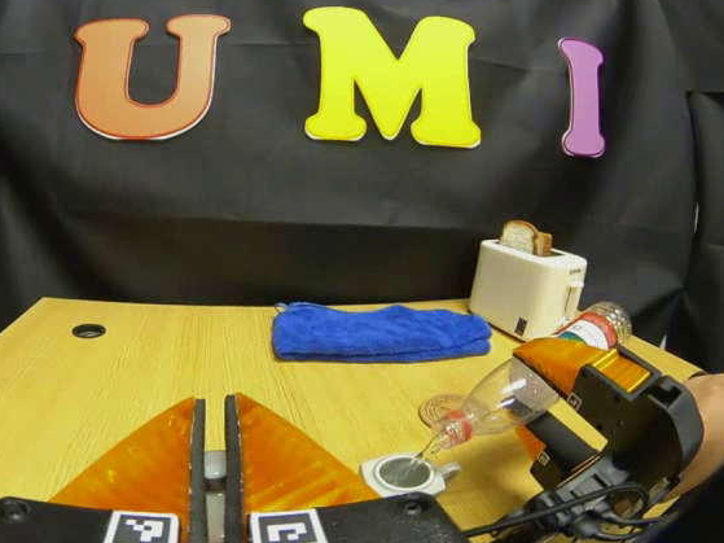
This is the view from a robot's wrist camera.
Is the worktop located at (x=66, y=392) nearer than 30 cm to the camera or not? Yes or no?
No.
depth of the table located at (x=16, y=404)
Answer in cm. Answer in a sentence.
The estimated depth of the table located at (x=16, y=404) from the camera is 29.8 cm.
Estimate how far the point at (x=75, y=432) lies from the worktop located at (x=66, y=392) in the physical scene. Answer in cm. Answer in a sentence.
Measured point to point, the worktop located at (x=66, y=392) and the point at (x=75, y=432) are 8.4 cm apart.
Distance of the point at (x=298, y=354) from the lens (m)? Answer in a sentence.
Seen from the camera, the point at (x=298, y=354) lies at a depth of 0.558 m.
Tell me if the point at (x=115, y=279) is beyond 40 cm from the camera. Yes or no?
Yes.
